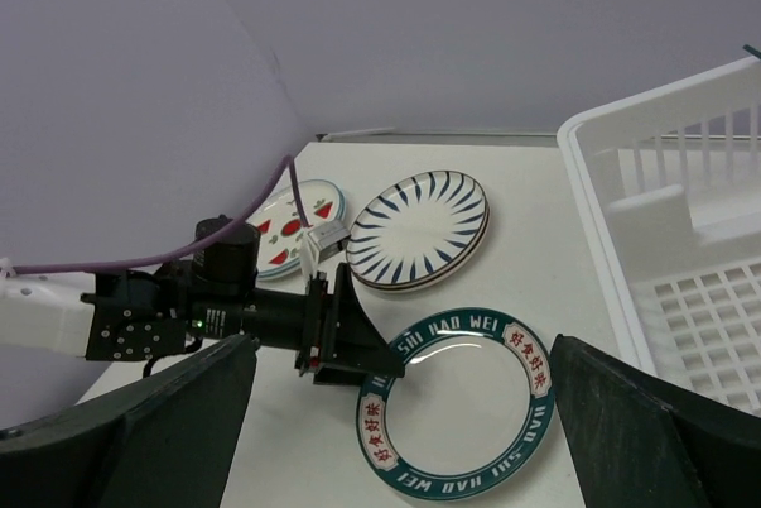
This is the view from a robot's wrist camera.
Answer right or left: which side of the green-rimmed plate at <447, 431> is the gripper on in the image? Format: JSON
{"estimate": "left"}
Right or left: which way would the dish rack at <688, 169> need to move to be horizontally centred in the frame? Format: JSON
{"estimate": "left"}
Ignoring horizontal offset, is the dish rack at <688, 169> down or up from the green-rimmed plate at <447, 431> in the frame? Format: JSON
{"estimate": "up"}
